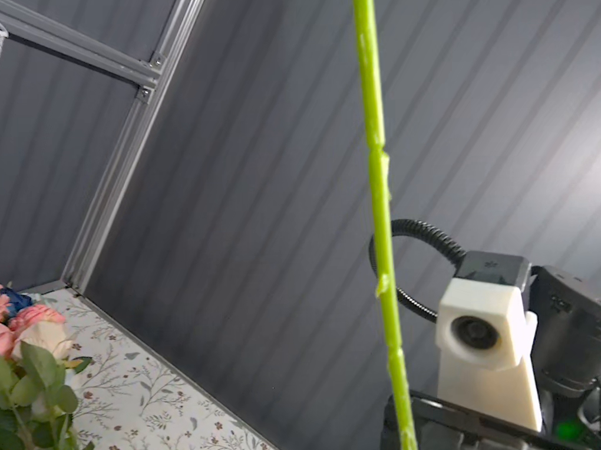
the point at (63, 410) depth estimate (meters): 0.474
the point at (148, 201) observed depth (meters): 0.842
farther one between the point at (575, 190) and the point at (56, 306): point at (56, 306)
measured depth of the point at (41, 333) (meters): 0.522
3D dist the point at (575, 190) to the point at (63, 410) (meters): 0.798
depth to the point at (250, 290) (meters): 0.801
